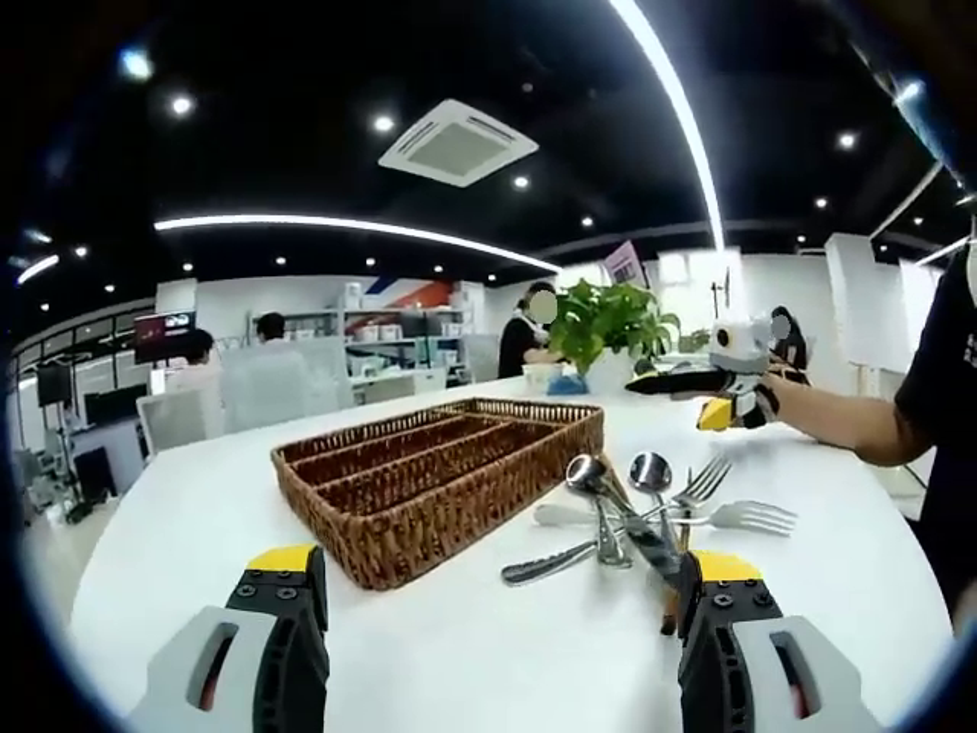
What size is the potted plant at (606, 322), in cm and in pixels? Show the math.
Physical size ≈ 23.5 cm
Endpoints: (575, 286), (637, 358)
Size in pixels = √((637 - 575)² + (358 - 286)²) = 95 px
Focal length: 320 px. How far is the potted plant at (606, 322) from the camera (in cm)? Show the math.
Distance from the camera = focal length × physical size / size in pixels = 320 × 23.5 / 95 = 79.2 cm
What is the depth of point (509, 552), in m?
0.189
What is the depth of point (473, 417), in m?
0.426
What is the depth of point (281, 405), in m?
0.816
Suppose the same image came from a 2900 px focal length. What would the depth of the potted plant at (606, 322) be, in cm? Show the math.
Distance from the camera = focal length × physical size / size in pixels = 2900 × 23.5 / 95 = 717.4 cm
